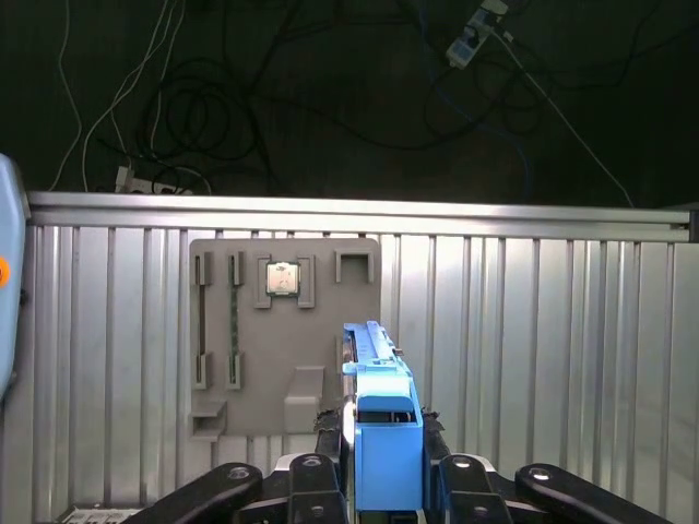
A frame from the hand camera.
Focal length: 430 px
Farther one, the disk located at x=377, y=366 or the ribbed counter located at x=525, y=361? the ribbed counter
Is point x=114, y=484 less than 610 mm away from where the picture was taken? yep
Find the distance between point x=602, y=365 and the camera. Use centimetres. 49.2 cm
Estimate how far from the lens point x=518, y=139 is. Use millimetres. 1296 mm
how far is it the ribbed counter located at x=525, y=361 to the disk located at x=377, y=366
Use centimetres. 38.5 cm
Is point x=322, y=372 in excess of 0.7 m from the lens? nope
